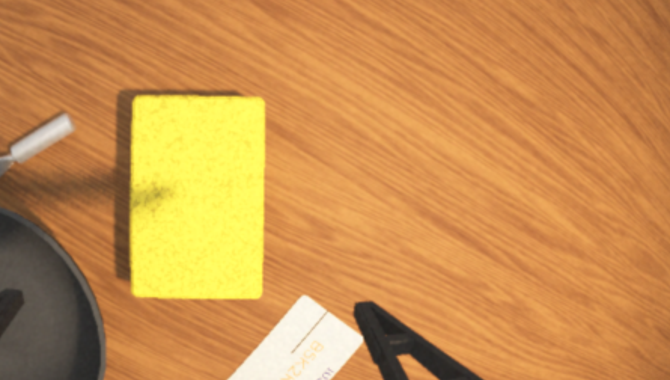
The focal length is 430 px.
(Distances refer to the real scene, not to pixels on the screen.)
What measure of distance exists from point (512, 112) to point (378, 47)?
0.12 m

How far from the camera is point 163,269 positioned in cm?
21.2

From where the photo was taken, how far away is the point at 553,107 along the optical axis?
0.32m

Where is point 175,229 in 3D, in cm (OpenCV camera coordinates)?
(-8.2, 2.2, 21.4)

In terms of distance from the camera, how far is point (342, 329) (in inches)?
10.63

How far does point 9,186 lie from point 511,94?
0.35 m

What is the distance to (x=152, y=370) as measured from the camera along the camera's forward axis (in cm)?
23.8

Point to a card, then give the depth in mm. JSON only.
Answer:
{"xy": [291, 364], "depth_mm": 261}

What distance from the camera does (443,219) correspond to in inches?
11.34

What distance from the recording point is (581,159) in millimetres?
327

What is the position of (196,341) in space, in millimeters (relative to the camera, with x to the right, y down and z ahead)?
(-80, 94, 245)

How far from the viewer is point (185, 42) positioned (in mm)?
236

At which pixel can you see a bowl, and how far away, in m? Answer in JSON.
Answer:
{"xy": [38, 344], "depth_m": 0.212}

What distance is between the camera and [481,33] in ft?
0.97

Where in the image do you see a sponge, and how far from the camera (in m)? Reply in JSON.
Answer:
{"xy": [196, 196], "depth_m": 0.216}
